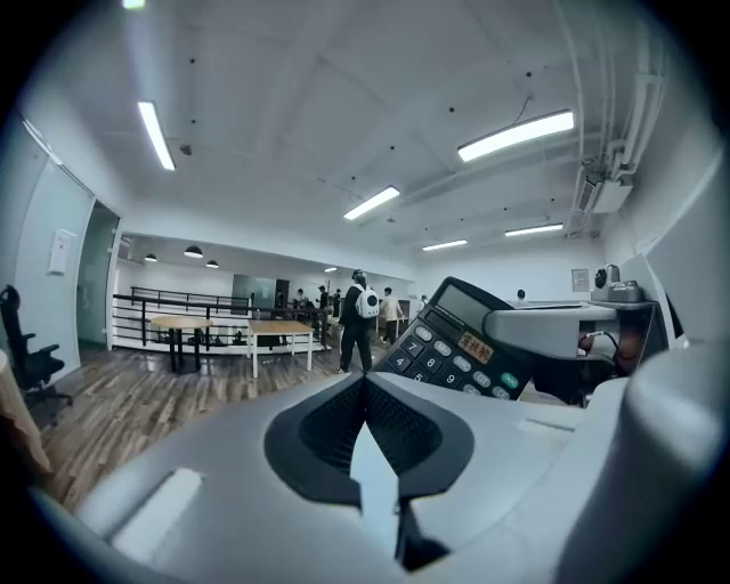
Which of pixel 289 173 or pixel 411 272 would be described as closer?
pixel 289 173

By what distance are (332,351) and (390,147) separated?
4.180 meters

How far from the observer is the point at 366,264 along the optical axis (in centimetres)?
481.8

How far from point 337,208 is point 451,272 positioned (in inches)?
153.98

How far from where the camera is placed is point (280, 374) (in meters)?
2.353

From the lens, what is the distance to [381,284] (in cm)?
705.0

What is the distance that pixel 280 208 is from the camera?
10.983 ft

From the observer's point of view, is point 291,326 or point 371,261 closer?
point 291,326

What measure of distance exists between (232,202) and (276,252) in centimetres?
139.4

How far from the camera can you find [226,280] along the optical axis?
5.475 metres

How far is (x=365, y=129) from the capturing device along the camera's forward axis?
190.0cm

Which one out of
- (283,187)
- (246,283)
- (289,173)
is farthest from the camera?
(246,283)

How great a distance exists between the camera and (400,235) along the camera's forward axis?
501.7 cm

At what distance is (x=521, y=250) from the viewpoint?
11.922 feet

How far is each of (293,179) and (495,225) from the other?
186.21 inches

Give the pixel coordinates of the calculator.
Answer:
[461, 343]

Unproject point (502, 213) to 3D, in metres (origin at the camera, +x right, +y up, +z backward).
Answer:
(3.108, 1.683, -3.072)

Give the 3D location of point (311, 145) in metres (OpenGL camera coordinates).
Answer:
(-0.821, 2.258, -2.182)
